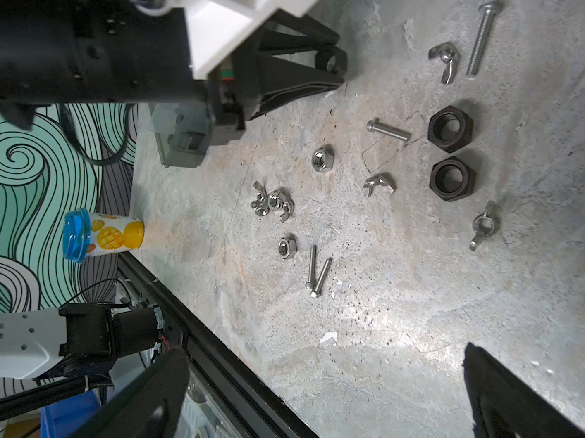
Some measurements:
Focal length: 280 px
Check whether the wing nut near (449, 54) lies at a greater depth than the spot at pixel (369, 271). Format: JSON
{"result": false}
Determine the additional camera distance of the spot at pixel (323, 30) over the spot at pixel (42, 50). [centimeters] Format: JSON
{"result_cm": 6.2}
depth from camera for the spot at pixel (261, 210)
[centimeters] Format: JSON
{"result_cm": 31.2}
